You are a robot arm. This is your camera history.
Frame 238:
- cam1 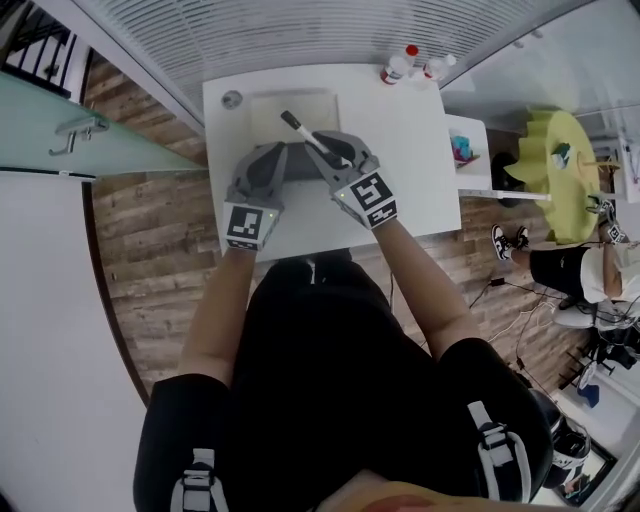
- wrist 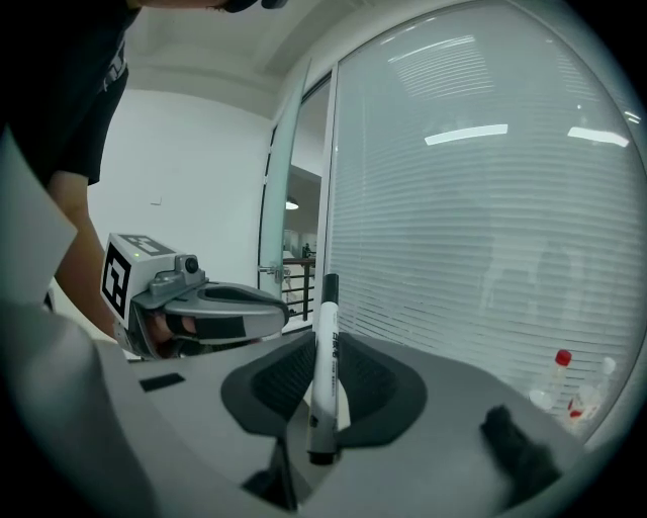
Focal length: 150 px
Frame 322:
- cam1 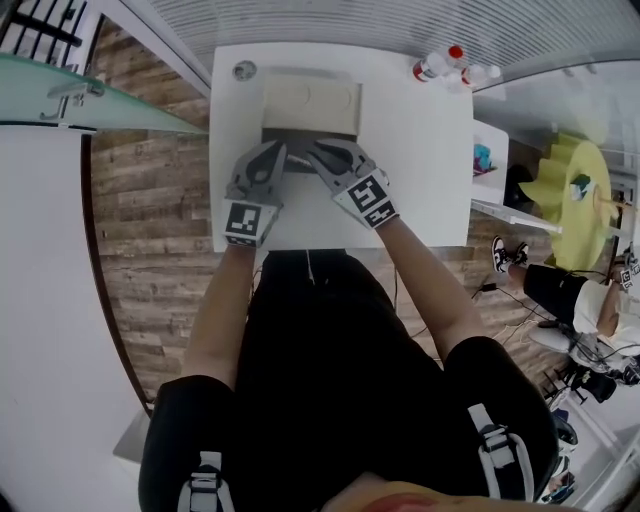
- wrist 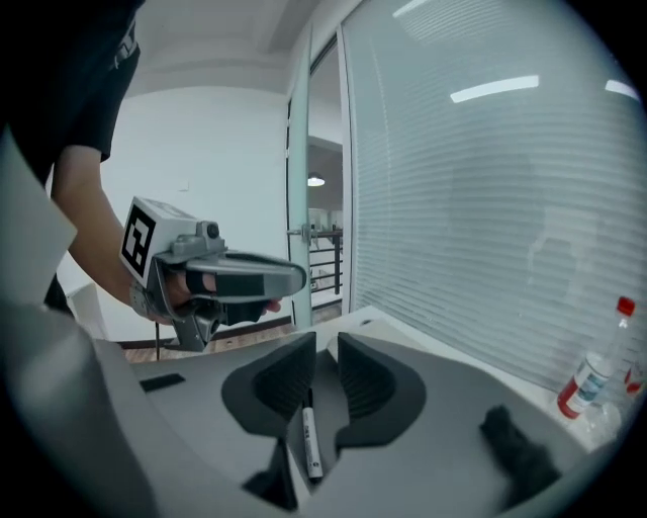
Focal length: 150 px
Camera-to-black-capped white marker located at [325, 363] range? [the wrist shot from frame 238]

9.4 centimeters.

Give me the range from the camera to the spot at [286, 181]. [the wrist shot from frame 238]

55.8 centimeters.

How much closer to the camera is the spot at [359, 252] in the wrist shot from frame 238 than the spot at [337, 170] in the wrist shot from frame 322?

152.1 centimeters.

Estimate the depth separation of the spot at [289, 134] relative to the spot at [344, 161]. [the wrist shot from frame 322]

60.6 centimeters.

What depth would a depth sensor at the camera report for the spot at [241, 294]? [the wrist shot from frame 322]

11.5 centimeters.

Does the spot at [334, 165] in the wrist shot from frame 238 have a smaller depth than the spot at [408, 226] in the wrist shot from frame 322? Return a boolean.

False

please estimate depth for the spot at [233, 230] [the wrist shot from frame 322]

121.7 centimeters.

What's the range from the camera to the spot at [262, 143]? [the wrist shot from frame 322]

115.6 centimeters.

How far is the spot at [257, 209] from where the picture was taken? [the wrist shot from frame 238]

131.4 centimeters.

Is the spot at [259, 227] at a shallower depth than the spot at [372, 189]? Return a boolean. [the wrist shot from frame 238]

False

